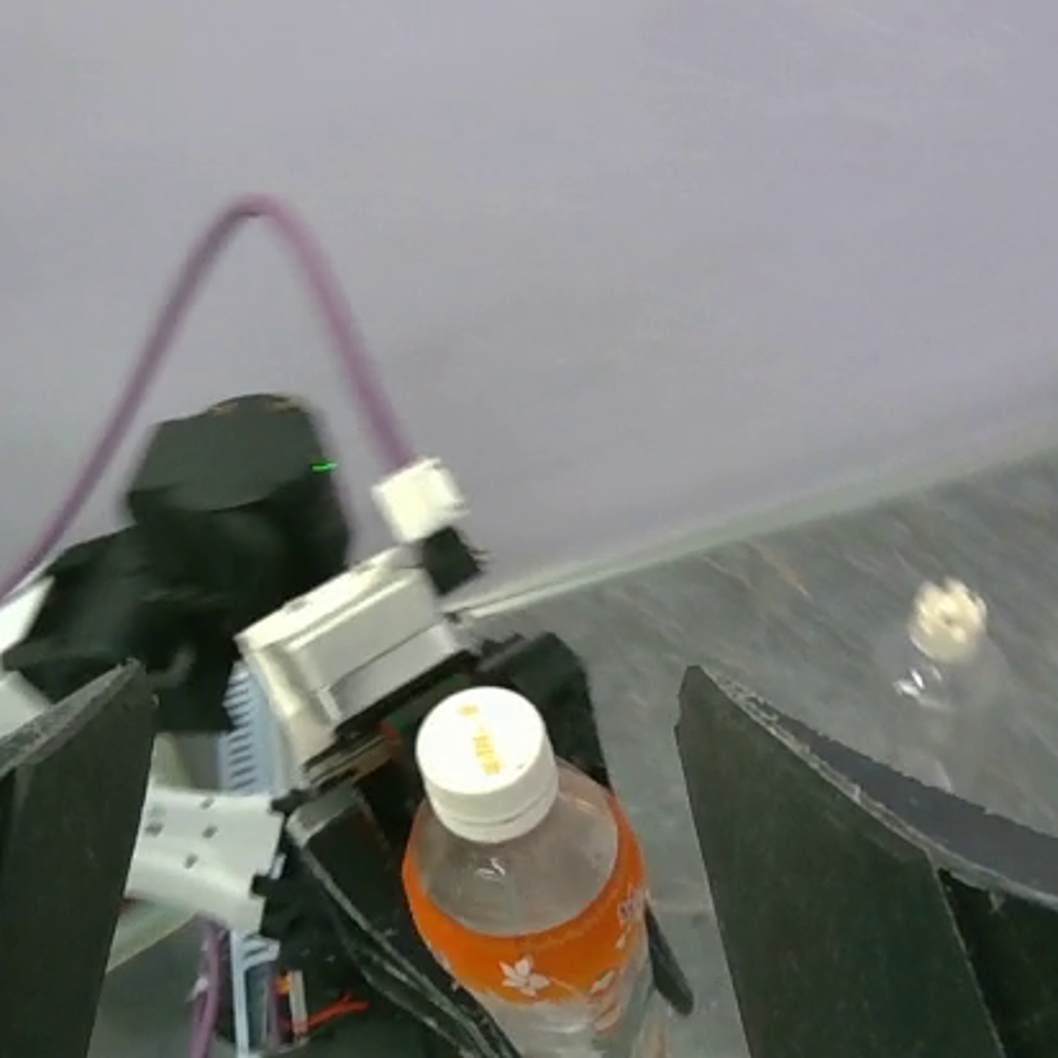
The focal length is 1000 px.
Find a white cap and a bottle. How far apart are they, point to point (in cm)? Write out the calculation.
White cap: pixel (488, 762), depth ≈ 21.8 cm
Bottle: pixel (526, 895), depth ≈ 23.8 cm
Gap in the image plane ≈ 3.7 cm
Depth gap = 23.8 - 21.8 = 2.0 cm
Distance = √(gap in the image plane² + depth gap²) = √(3.7² + 2.0²) = 4.2 cm
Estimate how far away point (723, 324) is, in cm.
74.9
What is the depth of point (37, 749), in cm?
10.9
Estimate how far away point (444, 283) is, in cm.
68.4
